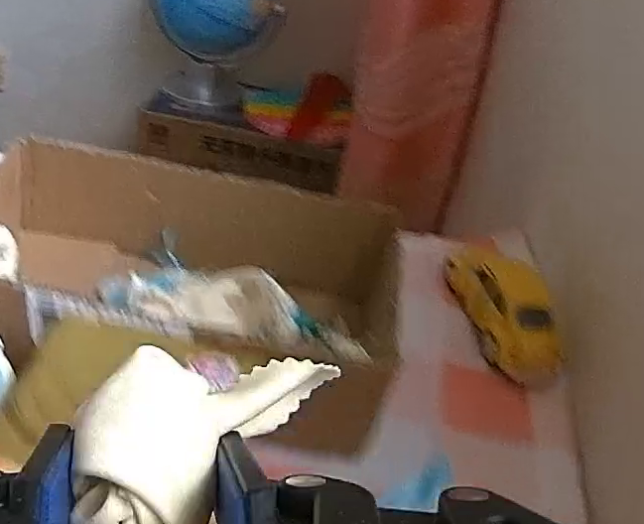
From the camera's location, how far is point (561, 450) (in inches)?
15.27

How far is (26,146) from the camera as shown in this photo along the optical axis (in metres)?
0.416

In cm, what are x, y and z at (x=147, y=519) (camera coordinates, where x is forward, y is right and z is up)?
(11.8, -2.8, -4.4)

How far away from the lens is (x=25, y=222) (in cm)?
43.6

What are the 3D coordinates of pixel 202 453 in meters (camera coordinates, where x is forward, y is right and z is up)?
(0.128, -0.021, -0.034)

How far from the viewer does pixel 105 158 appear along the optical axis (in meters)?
0.418

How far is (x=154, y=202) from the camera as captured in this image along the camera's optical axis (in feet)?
1.407

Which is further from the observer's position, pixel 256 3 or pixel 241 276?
pixel 256 3

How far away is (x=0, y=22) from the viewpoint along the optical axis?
127.9 centimetres

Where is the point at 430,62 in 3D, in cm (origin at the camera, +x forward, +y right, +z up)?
(87.3, 13.8, 23.9)

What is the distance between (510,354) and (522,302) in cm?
3.3

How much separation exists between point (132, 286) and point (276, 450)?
0.363 feet

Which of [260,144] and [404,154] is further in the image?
[260,144]

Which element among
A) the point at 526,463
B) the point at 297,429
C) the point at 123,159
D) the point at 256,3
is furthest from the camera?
the point at 256,3

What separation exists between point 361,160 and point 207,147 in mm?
300

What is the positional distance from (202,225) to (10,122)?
113.7 cm

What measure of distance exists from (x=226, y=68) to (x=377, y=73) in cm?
42.5

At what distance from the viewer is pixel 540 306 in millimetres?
437

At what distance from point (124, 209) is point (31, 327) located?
13.1 cm

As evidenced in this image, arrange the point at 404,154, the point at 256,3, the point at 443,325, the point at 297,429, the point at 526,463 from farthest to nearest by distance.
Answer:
the point at 256,3 → the point at 404,154 → the point at 443,325 → the point at 526,463 → the point at 297,429

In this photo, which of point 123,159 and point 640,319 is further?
point 123,159

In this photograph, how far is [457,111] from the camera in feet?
2.995

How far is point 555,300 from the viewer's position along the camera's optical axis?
501 mm
